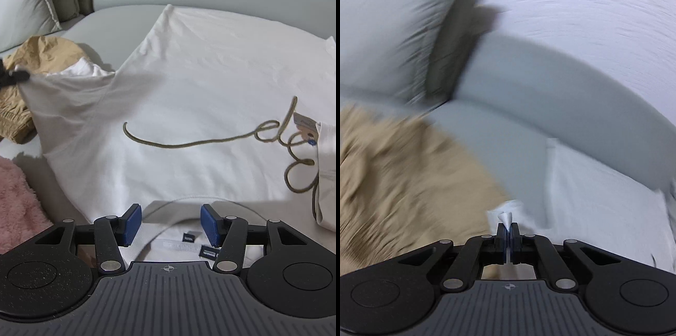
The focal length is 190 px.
<question>The spot at [53, 247] nearer to the lens than the collar near [166, 206]?</question>
<answer>yes</answer>
<question>Which has more distance from the camera: the spot at [199, 56] or the spot at [291, 84]?</question>
<answer>the spot at [199, 56]</answer>
<question>By what amount is the spot at [77, 194] deeper than the spot at [247, 236] (inches)?</question>
<answer>roughly 4.5 inches</answer>
<question>Please give distance of the spot at [53, 247] from the collar near [166, 206]. Answer in inches.</question>
<answer>roughly 5.0 inches</answer>
<question>Determine whether the spot at [206, 307] is located at a distance greater than 3 inches from the camera.</question>
<answer>no</answer>
<question>distance from the spot at [247, 236] to the spot at [299, 282] (inches)?</question>
<answer>roughly 1.3 inches</answer>
<question>what depth is the spot at [299, 282] at
Answer in inches.</question>
<answer>roughly 1.8 inches</answer>
